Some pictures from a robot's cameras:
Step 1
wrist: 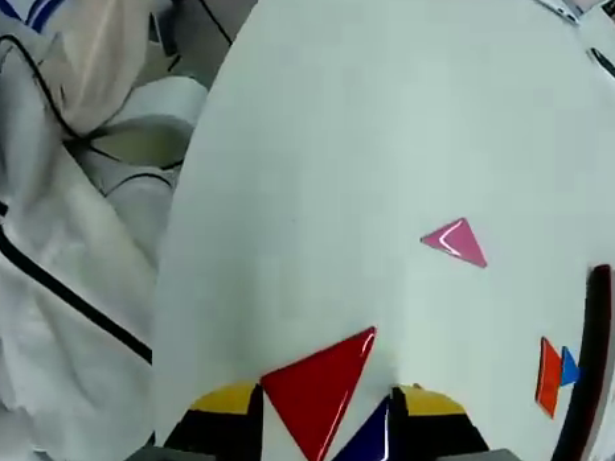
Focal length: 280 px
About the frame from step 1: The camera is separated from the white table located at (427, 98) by 14.9 centimeters.
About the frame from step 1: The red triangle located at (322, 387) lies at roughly 11.6 centimeters from the camera.
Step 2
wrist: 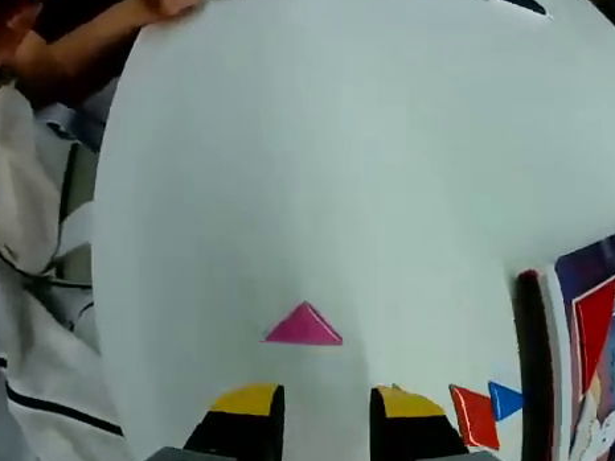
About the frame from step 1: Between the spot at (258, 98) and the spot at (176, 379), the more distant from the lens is the spot at (258, 98).
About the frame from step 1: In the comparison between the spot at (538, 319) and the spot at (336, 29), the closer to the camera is the spot at (538, 319).
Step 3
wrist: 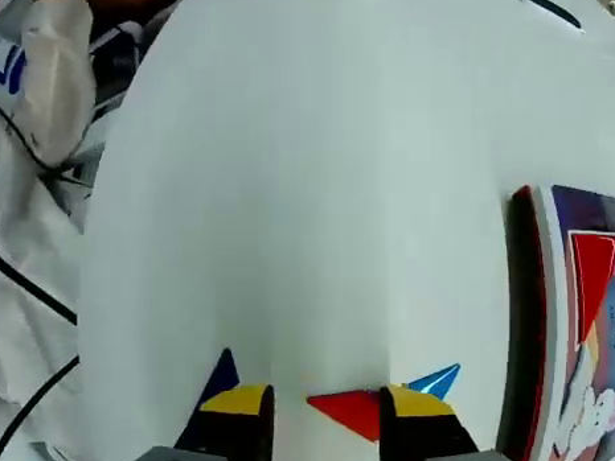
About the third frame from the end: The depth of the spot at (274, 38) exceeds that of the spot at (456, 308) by 4.5 centimeters.
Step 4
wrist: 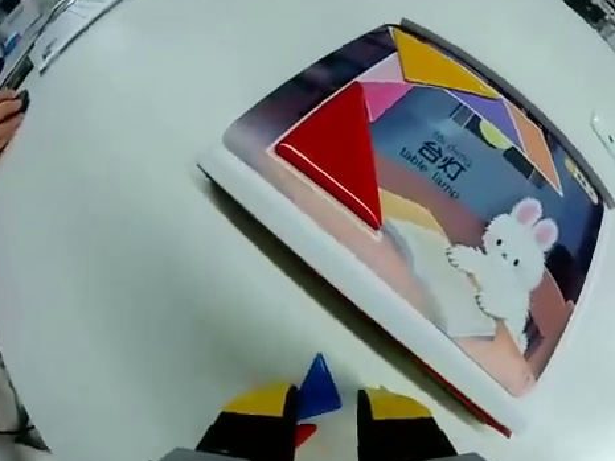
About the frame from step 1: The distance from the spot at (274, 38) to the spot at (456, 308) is 20.7 centimeters.
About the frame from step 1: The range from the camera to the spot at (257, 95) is 15.4 centimeters.
